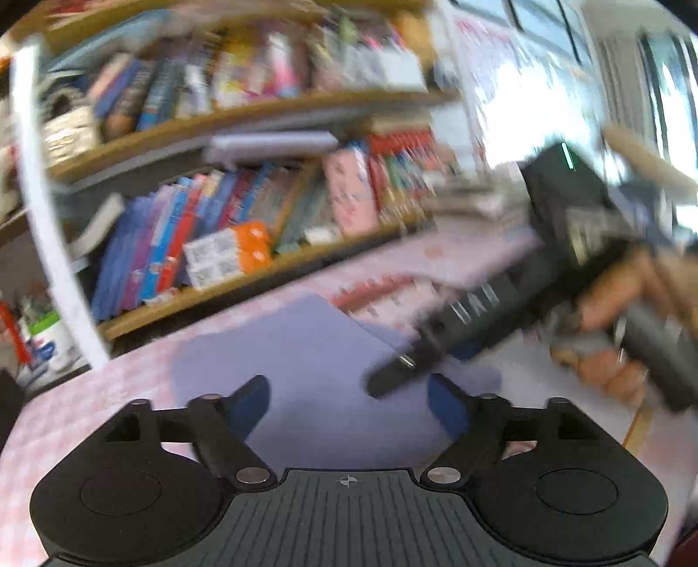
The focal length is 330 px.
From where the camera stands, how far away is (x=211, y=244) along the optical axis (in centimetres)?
50.8

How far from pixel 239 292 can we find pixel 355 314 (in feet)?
0.928

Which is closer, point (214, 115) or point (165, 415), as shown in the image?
point (165, 415)

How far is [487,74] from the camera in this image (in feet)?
3.625

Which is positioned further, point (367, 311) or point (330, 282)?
point (330, 282)

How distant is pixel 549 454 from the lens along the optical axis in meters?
0.060

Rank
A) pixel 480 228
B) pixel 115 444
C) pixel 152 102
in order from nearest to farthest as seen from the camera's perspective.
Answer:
pixel 115 444
pixel 152 102
pixel 480 228

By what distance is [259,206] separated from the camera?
1.919 ft

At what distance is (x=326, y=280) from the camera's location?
54.2 centimetres

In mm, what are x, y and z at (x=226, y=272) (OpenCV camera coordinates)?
(-209, -50, 531)

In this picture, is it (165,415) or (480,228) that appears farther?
(480,228)

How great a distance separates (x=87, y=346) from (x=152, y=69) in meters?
0.497

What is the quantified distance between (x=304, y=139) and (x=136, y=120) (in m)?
0.317

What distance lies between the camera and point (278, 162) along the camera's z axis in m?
0.582

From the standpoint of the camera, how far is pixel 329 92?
0.524 meters

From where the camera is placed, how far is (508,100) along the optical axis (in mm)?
1222

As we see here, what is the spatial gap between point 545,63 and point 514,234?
177.6cm

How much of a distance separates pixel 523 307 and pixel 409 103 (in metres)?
0.719

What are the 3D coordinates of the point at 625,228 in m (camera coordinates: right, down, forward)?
(0.135, -0.036, 0.113)

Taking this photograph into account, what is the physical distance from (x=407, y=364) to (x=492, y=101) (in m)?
1.495

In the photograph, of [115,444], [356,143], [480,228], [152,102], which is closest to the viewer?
[115,444]

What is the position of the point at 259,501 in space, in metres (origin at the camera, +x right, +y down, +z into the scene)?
(-0.017, 0.038, 0.053)

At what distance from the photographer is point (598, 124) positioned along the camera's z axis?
1.949 metres
